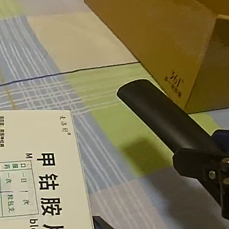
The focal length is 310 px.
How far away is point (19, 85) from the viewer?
1.138 feet

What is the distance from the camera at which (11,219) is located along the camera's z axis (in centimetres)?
12.4

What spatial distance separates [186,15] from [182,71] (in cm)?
6.4

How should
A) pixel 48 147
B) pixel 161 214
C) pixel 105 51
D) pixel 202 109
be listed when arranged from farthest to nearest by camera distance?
pixel 105 51 > pixel 202 109 > pixel 161 214 > pixel 48 147

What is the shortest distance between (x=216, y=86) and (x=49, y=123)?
0.820 ft

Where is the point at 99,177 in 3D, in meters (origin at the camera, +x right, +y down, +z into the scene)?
(-0.012, 0.055, 0.271)

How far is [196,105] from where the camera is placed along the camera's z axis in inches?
14.39

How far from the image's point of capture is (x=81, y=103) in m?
0.344

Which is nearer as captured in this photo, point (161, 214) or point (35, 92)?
point (161, 214)

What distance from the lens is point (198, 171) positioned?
18.7 centimetres

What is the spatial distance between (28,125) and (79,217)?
6.1 cm

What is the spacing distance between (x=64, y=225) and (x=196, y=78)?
25.2 cm

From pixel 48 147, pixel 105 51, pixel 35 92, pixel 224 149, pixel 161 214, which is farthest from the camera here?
pixel 105 51

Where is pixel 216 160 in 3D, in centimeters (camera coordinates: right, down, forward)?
(6.1, 2.5, 17.3)

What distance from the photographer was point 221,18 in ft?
0.953

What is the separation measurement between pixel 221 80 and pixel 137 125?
4.69 inches

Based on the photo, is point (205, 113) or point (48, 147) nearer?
point (48, 147)

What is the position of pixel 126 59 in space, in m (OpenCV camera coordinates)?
(0.019, -0.079, 0.441)

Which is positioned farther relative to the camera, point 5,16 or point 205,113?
point 5,16

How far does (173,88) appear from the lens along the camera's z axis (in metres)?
0.376

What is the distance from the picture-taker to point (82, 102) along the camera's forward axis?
0.346 meters

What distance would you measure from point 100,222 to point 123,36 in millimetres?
374

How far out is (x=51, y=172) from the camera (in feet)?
0.485
